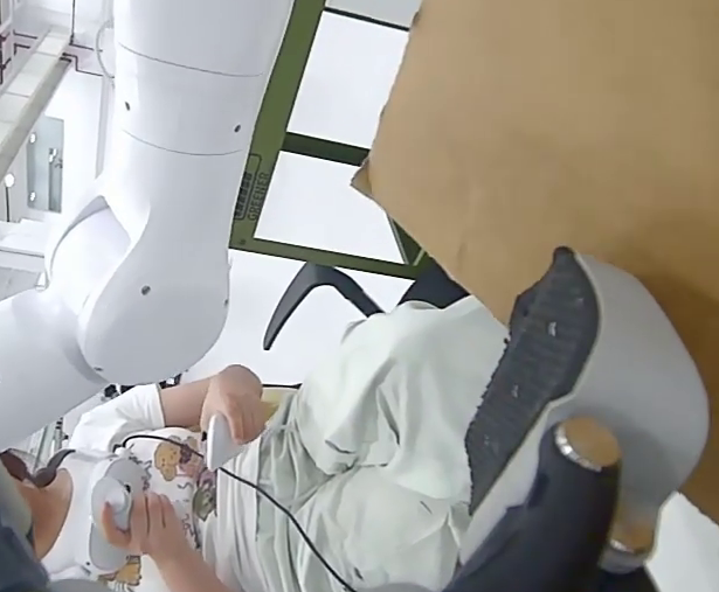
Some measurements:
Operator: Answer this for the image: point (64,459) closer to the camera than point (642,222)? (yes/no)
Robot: no
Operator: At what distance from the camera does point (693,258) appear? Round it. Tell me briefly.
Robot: Approximately 4 in.
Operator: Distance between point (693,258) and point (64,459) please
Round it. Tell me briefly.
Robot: About 39 in.
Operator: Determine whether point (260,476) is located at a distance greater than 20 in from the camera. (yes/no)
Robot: yes
